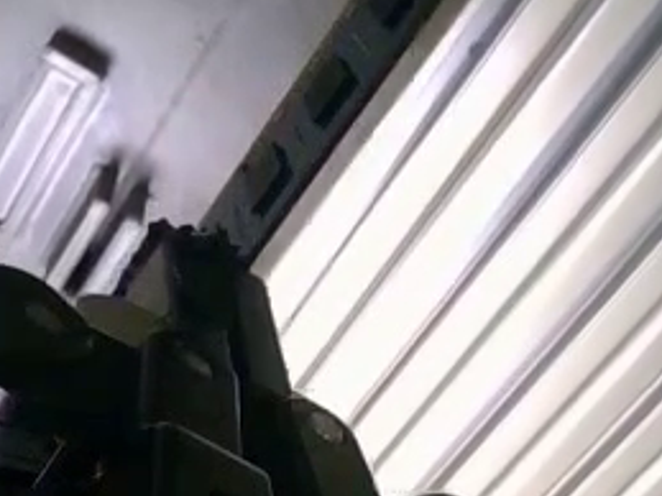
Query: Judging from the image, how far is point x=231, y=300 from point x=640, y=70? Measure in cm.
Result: About 19.3 cm
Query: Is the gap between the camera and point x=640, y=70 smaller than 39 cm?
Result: Yes
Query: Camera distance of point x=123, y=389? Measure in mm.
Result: About 109 mm
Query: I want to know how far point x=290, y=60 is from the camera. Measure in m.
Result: About 0.282 m
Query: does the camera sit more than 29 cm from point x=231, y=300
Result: No
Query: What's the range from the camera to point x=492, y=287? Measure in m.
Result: About 0.326 m
